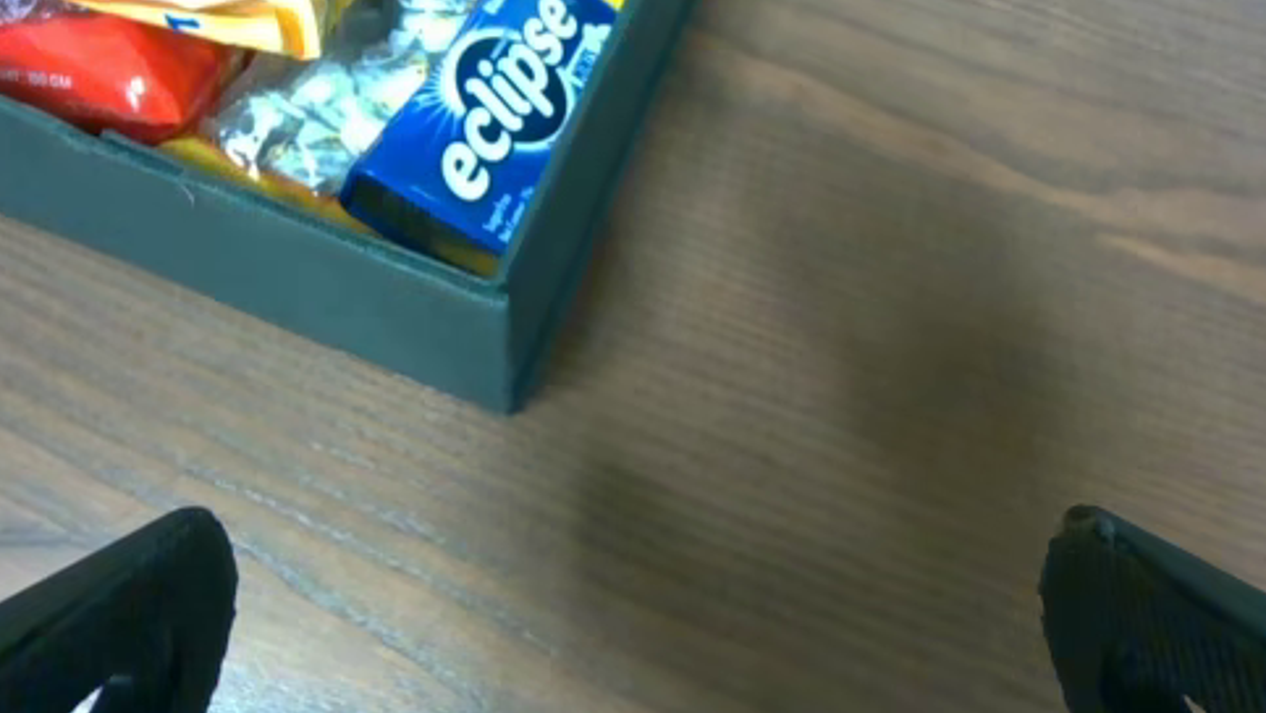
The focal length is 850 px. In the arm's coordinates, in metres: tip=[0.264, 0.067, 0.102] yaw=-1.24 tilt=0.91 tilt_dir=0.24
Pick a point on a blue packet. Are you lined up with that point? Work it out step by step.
Blue packet: at (457, 155)
Where the gripper would land if lowered vertically: (571, 639)
Offset right in the image ≈ -0.030 m
Offset up in the image ≈ 0.086 m
Image right, in the arm's axes = (cos(yaw), sin(yaw)) = (cos(-1.24), sin(-1.24)) = (0.325, -0.946)
Image up, in the arm's axes = (-sin(yaw), cos(yaw)) = (0.946, 0.325)
Move = offset right × image right + offset up × image up = -0.030 × (0.325, -0.946) + 0.086 × (0.946, 0.325) = (0.072, 0.056) m
Target = tip + move = (0.264, 0.067) + (0.072, 0.056) = (0.336, 0.123) m
Distance to move = √(0.072² + 0.056²) = 0.091 m
Lined up (within 0.02 m)? 0.091 ≥ 0.02, so no
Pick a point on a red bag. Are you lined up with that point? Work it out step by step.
Red bag: at (119, 74)
Where the gripper would land if lowered vertically: (571, 639)
Offset right in the image ≈ -0.106 m
Offset up in the image ≈ 0.109 m
Image right, in the arm's axes = (cos(yaw), sin(yaw)) = (cos(-1.24), sin(-1.24)) = (0.325, -0.946)
Image up, in the arm's axes = (-sin(yaw), cos(yaw)) = (0.946, 0.325)
Move = offset right × image right + offset up × image up = -0.106 × (0.325, -0.946) + 0.109 × (0.946, 0.325) = (0.069, 0.136) m
Target = tip + move = (0.264, 0.067) + (0.069, 0.136) = (0.333, 0.203) m
Distance to move = √(0.069² + 0.136²) = 0.153 m
Lined up (within 0.02 m)? 0.153 ≥ 0.02, so no
